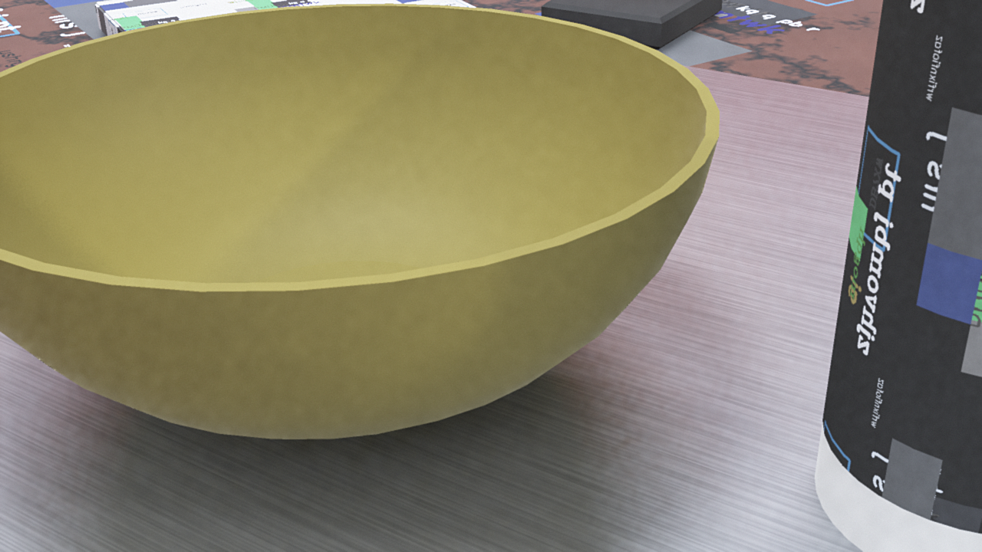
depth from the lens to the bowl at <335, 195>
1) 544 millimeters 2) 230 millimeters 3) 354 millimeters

3

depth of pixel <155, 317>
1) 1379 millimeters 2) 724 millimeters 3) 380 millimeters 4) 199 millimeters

4

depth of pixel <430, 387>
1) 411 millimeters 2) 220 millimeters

2

